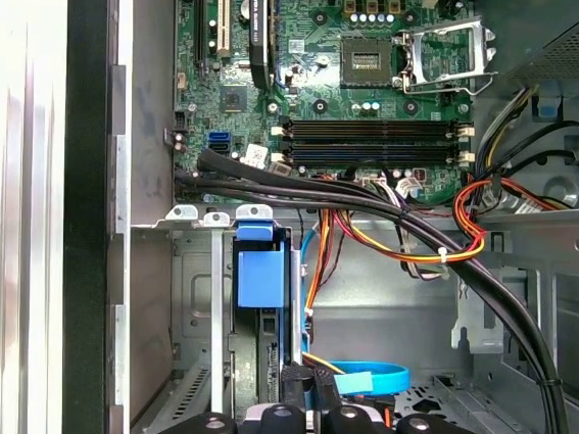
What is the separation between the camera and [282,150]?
32.2 cm

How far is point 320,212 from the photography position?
276mm

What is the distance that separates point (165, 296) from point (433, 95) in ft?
0.895

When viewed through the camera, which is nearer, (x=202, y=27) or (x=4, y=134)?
(x=202, y=27)

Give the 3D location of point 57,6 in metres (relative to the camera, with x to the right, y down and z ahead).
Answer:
(-0.205, -0.186, 0.353)

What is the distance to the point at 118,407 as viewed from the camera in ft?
0.579

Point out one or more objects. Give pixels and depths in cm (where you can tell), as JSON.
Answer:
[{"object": "disk", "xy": [261, 281], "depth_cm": 18.8}, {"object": "flat blue data cable", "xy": [371, 377]}]

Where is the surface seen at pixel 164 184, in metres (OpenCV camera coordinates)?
(-0.098, -0.026, 0.315)

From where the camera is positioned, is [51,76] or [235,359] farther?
[51,76]

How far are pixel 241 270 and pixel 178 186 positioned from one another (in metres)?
0.156

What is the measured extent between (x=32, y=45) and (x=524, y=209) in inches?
16.80

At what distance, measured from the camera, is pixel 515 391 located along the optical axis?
272mm

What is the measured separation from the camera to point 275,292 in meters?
0.189

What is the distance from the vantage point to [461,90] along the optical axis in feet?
1.074

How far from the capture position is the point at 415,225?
267 mm

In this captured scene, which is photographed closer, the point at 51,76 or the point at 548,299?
the point at 548,299

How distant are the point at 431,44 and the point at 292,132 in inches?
5.40

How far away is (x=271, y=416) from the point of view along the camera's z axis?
112mm
